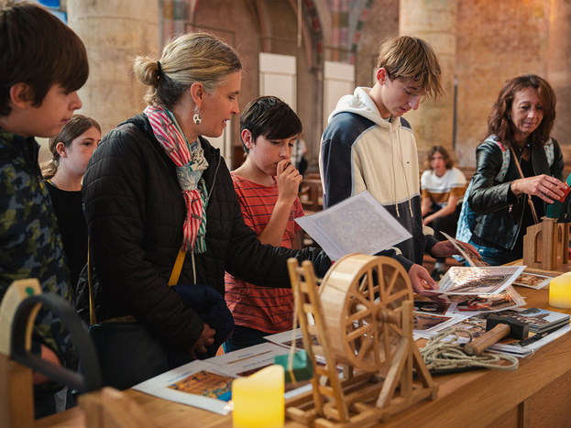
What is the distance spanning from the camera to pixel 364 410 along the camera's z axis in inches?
47.7

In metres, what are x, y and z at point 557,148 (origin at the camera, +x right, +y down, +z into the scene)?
(1.41, -0.34, 3.18)

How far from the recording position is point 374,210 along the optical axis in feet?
5.12

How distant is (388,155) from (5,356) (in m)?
1.56

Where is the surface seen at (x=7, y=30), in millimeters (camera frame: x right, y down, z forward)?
(-550, -363, 1202)

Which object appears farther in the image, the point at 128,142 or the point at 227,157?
the point at 227,157

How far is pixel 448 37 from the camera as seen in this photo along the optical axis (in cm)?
731

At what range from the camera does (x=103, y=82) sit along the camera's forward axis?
4.78 m

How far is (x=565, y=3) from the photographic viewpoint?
10.1m

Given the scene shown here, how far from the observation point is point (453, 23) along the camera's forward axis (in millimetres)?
7326

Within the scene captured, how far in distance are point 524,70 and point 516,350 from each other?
38.4ft

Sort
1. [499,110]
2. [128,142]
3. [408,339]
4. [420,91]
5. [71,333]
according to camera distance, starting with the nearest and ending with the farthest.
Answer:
[71,333], [408,339], [128,142], [420,91], [499,110]

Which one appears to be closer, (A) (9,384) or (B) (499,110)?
(A) (9,384)

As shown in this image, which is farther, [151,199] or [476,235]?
[476,235]

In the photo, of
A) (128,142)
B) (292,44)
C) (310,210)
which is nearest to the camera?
(128,142)

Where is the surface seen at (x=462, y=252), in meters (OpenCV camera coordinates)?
(0.64, 0.14, 2.21)

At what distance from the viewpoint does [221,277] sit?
1.86 meters

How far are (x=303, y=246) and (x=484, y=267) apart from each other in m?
5.18

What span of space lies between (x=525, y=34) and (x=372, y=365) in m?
12.3

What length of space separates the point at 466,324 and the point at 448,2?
6.23 metres

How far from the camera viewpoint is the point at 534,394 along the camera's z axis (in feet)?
5.89

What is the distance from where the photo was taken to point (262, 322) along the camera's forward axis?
2206mm

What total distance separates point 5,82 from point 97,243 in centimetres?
52
